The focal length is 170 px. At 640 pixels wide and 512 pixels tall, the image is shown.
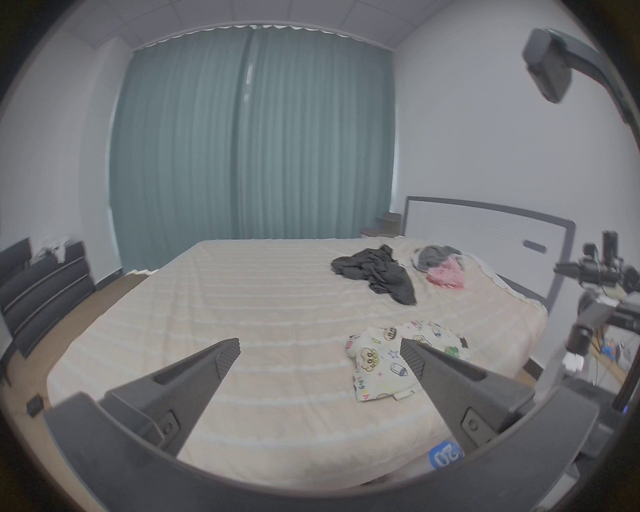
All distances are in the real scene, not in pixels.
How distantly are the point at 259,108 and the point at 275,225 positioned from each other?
47.25 inches

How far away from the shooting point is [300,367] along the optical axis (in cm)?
33.0

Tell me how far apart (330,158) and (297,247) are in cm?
103.5

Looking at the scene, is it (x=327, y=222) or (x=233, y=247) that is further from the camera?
(x=327, y=222)

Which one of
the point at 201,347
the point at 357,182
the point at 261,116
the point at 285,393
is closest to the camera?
the point at 285,393

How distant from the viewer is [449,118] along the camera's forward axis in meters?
0.987

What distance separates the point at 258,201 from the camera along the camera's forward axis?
1603 millimetres

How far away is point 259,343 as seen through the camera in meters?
0.398

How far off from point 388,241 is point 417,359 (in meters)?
1.464

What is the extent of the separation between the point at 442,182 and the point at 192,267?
6.242 feet

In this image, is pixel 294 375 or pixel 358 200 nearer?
pixel 294 375

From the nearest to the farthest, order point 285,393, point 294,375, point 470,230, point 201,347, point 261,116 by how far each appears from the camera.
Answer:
1. point 285,393
2. point 294,375
3. point 201,347
4. point 470,230
5. point 261,116

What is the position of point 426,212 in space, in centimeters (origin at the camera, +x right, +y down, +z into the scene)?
(98.9, -40.4, 141.0)

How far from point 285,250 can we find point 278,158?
38.84 inches

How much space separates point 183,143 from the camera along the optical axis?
1.223 meters

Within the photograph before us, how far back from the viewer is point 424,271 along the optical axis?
2.840ft

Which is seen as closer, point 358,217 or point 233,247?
point 233,247

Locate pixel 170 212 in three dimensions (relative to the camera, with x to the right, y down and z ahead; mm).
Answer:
(-1530, -449, 1409)

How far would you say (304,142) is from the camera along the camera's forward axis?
1.513m

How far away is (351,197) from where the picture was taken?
5.950 ft

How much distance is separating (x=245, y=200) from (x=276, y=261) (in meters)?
0.963

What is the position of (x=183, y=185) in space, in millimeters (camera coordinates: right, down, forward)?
(-1345, -698, 1362)

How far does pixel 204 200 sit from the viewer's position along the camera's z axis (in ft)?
4.814
